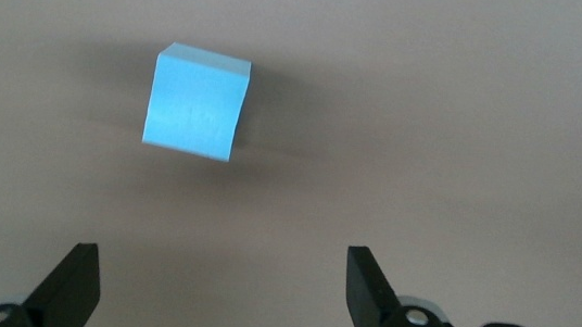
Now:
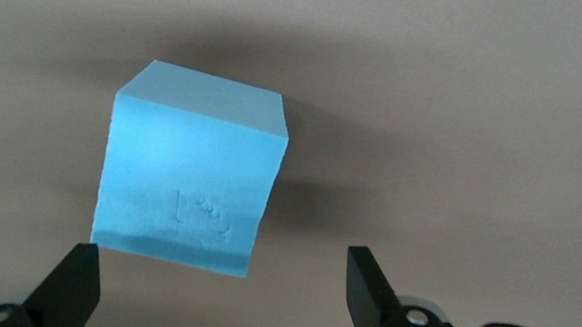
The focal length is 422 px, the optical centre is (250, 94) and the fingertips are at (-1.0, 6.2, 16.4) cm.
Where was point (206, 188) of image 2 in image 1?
[206, 104]
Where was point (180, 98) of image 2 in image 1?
[191, 58]
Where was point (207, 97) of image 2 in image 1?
[205, 60]
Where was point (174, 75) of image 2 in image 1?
[187, 49]
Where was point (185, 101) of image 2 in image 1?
[193, 60]
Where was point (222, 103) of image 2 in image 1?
[213, 63]
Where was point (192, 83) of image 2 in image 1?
[197, 54]
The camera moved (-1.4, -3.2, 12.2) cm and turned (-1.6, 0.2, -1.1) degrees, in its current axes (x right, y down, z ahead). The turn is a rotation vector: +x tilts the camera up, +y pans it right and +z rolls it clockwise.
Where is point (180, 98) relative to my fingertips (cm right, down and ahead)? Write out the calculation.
In image 1: (191, 58)
Lens distortion: small
Without the rotation = (191, 58) rotated by (1.6, -0.2, 1.1) degrees = (190, 45)
Parallax in y = 45 - 98 = -53 px
Pixels from centre = 45 - 94 = -49 px
Depth = (focal length * move down - pixels from centre * move ahead) / parallax = (422 * (-3.2) - (-49) * 12.2) / (-53) = (-1350.4 - (-597.8)) / (-53) = -752.6 / (-53) = 14.2 cm
Right of the camera = (x - centre x) * depth / focal length = (180 - 250) * 14.2 / 422 = -2.4 cm
Down from the camera = (y - centre y) * depth / focal length = (98 - 94) * 14.2 / 422 = 0.1 cm
Offset = (right, down, depth) - fingertips = (-2.4, 0.1, 14.2) - (-1.0, 6.2, 16.4) = (-1.4, -6.1, -2.2) cm
Between the fingers? no
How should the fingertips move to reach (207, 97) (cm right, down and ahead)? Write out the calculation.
In image 1: (205, 60)
Lens distortion: small
Without the rotation = (205, 60) rotated by (1.6, -0.2, 1.1) degrees = (204, 47)
Parallax in y = 47 - 97 = -50 px
Pixels from centre = 47 - 94 = -47 px
Depth = (focal length * move down - pixels from centre * move ahead) / parallax = (422 * (-3.2) - (-47) * 12.2) / (-50) = (-1350.4 - (-573.4)) / (-50) = -777 / (-50) = 15.5 cm
Right of the camera = (x - centre x) * depth / focal length = (207 - 250) * 15.5 / 422 = -1.6 cm
Down from the camera = (y - centre y) * depth / focal length = (97 - 94) * 15.5 / 422 = 0.1 cm
Offset = (right, down, depth) - fingertips = (-1.6, 0.1, 15.5) - (-1.0, 6.2, 16.4) = (-0.6, -6.1, -0.9) cm
Between the fingers? no
